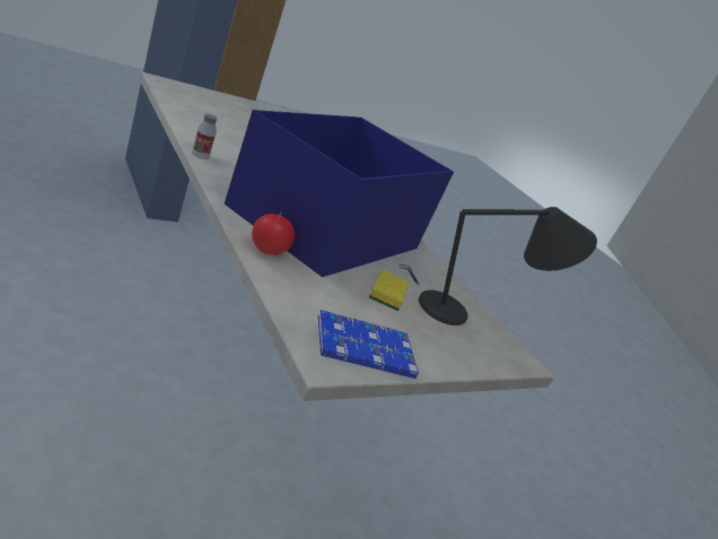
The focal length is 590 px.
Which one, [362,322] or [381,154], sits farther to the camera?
[381,154]

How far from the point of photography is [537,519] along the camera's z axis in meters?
2.209

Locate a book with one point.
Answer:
[366, 345]

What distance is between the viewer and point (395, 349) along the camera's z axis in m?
1.036

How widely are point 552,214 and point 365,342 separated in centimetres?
46.6

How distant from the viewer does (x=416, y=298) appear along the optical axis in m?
1.268

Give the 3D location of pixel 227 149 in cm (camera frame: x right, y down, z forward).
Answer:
(-35.5, -32.3, 160.8)

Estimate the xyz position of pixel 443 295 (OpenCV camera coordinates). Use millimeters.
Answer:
(178, 55, 1244)

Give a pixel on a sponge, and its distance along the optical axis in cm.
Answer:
(390, 289), 120.0 cm

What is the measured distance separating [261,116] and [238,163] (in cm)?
11.6

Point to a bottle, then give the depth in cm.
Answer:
(204, 137), 145.6 cm

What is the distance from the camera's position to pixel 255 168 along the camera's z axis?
1.240 metres

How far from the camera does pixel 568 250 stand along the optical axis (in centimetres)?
115.9

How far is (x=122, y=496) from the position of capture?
1658mm

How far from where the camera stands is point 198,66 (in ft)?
8.948

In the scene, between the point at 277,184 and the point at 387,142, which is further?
the point at 387,142

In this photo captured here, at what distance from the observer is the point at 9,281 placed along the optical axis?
2247mm

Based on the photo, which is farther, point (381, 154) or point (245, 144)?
point (381, 154)

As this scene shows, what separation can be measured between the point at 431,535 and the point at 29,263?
73.05 inches

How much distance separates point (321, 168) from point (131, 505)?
3.729ft
